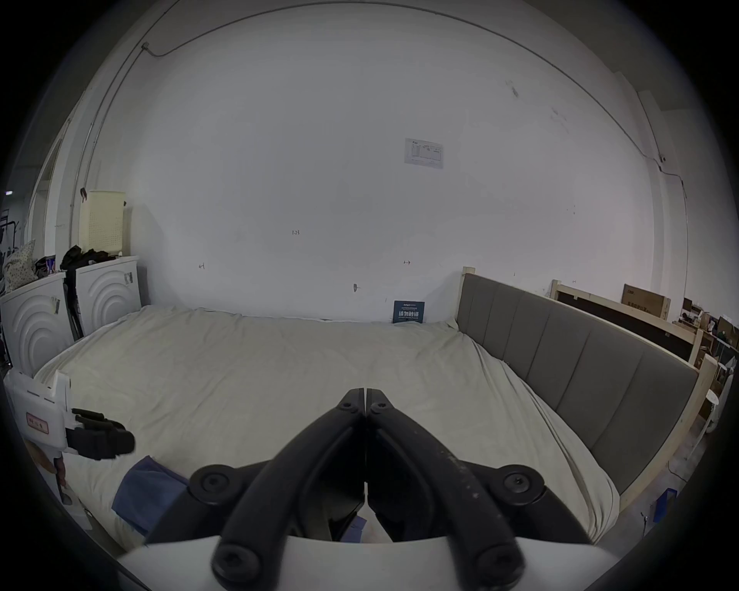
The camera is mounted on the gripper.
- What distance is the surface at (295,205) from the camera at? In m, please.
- I'd estimate 1.07 m.
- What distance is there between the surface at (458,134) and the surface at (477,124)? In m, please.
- I get 0.19 m.
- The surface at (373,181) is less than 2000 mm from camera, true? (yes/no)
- Yes
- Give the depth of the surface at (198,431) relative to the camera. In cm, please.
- Looks like 33 cm.
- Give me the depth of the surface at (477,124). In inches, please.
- The depth is 39 in.
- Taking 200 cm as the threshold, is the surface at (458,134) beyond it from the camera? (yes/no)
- No
